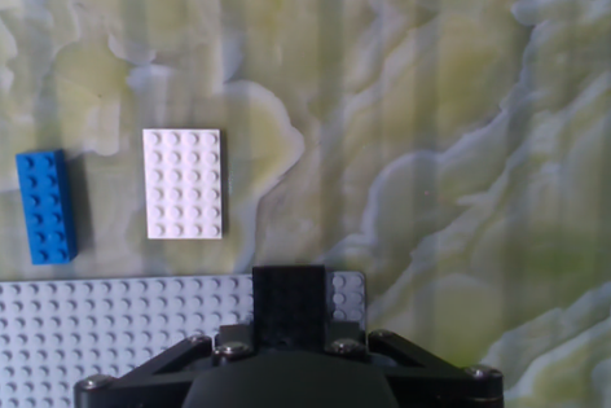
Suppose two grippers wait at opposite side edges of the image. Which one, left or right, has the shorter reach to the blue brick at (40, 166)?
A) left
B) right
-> A)
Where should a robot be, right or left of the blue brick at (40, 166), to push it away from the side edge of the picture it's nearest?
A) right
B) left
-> B)
